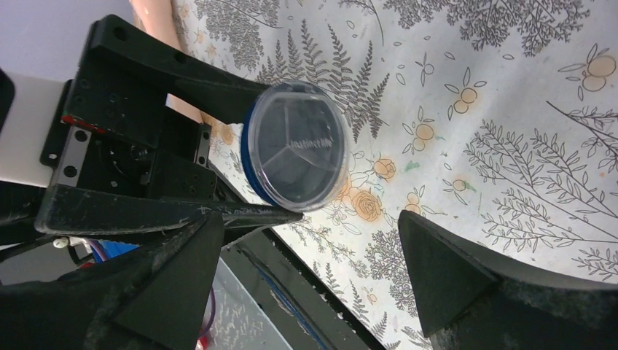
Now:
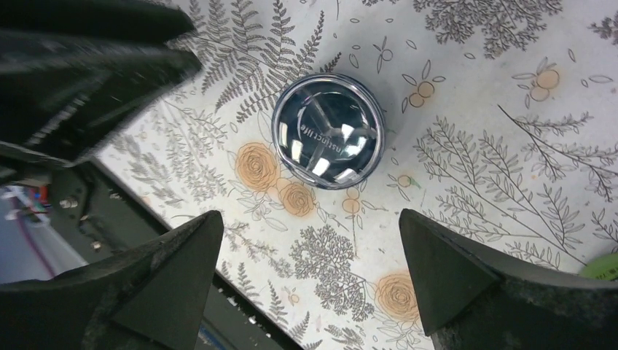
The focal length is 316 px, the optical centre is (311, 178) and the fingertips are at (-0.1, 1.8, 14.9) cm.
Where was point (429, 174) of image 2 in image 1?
[483, 177]
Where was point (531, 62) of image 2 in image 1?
[578, 52]
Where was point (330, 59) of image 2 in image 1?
[381, 80]
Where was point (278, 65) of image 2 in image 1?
[340, 91]
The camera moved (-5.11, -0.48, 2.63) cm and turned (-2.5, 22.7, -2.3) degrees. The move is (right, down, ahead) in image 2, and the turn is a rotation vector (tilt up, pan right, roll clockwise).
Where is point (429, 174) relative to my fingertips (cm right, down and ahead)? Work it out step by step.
In image 1: (483, 177)
Lens distortion: small
Without the rotation = (483, 177) rotated by (2.5, -22.7, 2.3) degrees = (344, 168)
Parallax in x = 344 - 429 = -85 px
Pixels from centre = 344 - 311 = 33 px
Depth = (focal length × move right - pixels from centre × move ahead) / parallax = (316 × (-5.11) - 33 × 2.63) / (-85) = (-1614.76 - 86.79) / (-85) = -1701.55 / (-85) = 20.0 cm
Right of the camera = (x - centre x) × depth / focal length = (429 - 311) × 20.0 / 316 = 7.5 cm
Down from the camera = (y - centre y) × depth / focal length = (174 - 178) × 20.0 / 316 = -0.3 cm
Offset = (right, down, depth) - fingertips = (7.5, -0.3, 20.0) - (-0.1, 1.8, 14.9) = (7.6, -2.1, 5.1) cm
Is that point where the fingertips would close? no
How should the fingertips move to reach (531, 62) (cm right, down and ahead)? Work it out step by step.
In image 1: (578, 52)
Lens distortion: small
Without the rotation = (578, 52) rotated by (2.5, -22.7, 2.3) degrees = (417, 70)
Parallax in x = 417 - 531 = -114 px
Pixels from centre = 417 - 311 = 106 px
Depth = (focal length × move right - pixels from centre × move ahead) / parallax = (316 × (-5.11) - 106 × 2.63) / (-114) = (-1614.76 - 278.78) / (-114) = -1893.54 / (-114) = 16.6 cm
Right of the camera ≈ 11.7 cm
Down from the camera ≈ -6.2 cm
Offset = (right, down, depth) - fingertips = (11.7, -6.2, 16.6) - (-0.1, 1.8, 14.9) = (11.8, -8.0, 1.7) cm
Is that point where the fingertips would close? no
